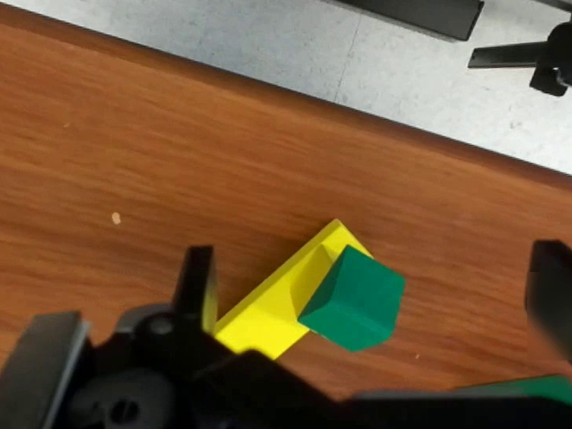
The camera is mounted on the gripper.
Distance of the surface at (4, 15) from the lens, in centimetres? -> 26.5 cm
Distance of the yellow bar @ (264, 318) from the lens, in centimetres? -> 28.4 cm
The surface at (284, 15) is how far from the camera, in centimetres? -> 106.6 cm
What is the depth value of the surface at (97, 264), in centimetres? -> 29.2 cm
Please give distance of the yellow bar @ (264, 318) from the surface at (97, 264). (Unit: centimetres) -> 8.9 cm
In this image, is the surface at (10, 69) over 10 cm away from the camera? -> Yes
